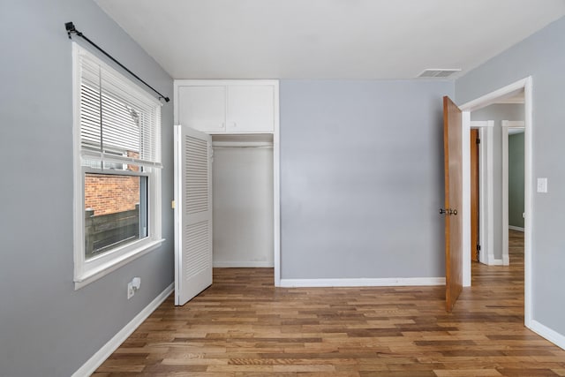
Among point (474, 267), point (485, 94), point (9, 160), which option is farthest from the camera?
point (474, 267)

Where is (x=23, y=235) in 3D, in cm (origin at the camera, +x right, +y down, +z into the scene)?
(-127, 23, 142)

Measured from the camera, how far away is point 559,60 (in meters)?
2.21

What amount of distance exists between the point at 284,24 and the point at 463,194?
109 inches

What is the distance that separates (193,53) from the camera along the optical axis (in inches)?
110

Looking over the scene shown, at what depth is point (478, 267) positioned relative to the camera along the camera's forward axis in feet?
13.9

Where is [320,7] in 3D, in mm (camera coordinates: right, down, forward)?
(267, -1286, 2064)

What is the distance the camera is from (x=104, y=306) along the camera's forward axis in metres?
2.08

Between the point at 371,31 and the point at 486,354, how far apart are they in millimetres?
2625

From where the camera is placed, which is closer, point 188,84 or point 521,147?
point 188,84

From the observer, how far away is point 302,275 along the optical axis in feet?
11.5

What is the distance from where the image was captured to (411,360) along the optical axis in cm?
204

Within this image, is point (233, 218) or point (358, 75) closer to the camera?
point (358, 75)

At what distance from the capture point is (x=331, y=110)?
3496mm

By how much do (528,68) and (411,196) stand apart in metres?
1.61

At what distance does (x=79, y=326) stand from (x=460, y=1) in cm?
330

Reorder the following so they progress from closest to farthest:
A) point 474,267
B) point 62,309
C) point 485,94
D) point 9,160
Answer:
point 9,160 → point 62,309 → point 485,94 → point 474,267

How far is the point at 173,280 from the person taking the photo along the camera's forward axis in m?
3.41

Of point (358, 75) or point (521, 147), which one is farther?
point (521, 147)

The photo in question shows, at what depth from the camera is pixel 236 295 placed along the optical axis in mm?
3236

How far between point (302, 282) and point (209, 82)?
2.64 meters

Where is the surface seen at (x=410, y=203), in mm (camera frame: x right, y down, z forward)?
(1551, 181, 3508)

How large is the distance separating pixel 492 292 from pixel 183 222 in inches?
138
